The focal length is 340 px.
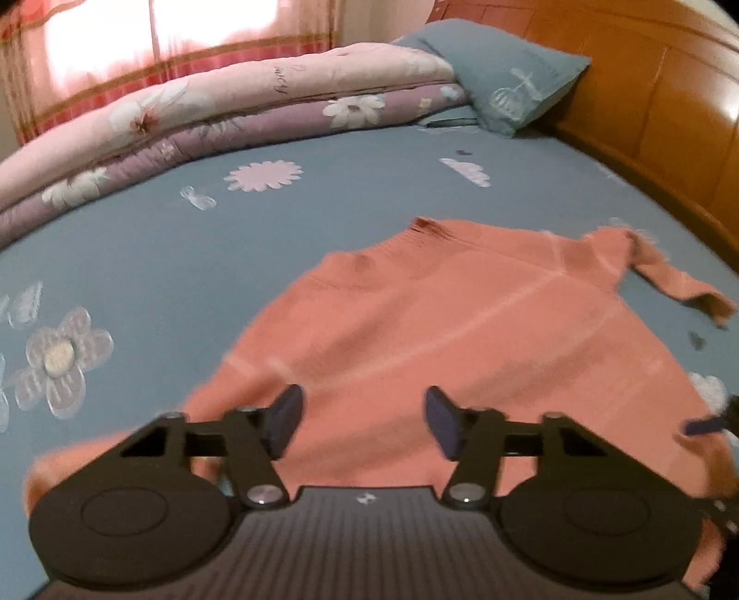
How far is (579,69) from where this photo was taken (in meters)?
0.674

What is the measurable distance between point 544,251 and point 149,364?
497 millimetres

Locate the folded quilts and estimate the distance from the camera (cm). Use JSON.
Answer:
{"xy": [222, 116], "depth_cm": 65.3}

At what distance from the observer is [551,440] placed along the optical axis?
0.244ft

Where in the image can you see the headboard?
(647,106)

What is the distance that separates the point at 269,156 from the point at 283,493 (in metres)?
0.737

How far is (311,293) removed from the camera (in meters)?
0.371

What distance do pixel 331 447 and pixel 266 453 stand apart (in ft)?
0.628

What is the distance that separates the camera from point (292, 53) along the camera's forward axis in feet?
5.577

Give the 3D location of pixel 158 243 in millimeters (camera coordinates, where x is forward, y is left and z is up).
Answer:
(455, 321, 104)

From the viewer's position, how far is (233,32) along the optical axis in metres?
1.431

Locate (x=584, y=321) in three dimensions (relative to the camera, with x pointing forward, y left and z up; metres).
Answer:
(0.341, -0.253, -0.012)

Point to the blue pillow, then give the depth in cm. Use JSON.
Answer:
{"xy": [504, 88], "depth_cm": 75.4}

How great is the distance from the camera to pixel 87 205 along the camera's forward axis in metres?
0.579

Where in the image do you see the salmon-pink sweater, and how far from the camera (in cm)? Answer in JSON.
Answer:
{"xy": [462, 333], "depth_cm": 33.7}

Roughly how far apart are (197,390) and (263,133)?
65.2 centimetres

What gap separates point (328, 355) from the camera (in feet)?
1.036

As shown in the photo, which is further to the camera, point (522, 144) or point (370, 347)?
point (522, 144)

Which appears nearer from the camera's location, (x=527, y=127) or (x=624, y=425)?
(x=624, y=425)

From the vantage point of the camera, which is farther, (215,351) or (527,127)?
(527,127)

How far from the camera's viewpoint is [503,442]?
0.260 ft
